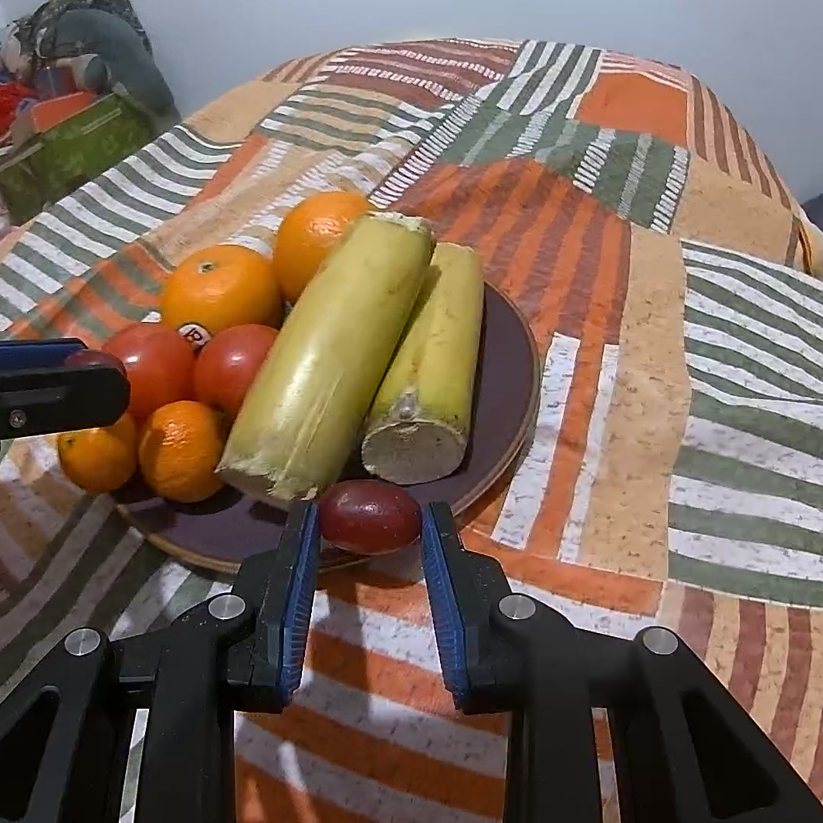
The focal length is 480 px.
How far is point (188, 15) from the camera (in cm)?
103.1
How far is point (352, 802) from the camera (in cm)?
9.7
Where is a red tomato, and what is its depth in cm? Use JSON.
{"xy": [157, 359], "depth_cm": 17.4}
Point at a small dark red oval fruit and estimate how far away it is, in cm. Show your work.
Pixel: (364, 516)
Endpoints: (368, 479), (371, 555)
Apparent size = √((371 − 368)² + (555 − 479)²) = 76 px
True size ≈ 1.9 cm
Distance from the camera = focal length × true size / apparent size = 480 × 1.9 / 76 = 12.0 cm
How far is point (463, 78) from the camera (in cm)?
42.5
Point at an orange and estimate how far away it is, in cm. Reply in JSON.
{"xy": [308, 233], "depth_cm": 19.6}
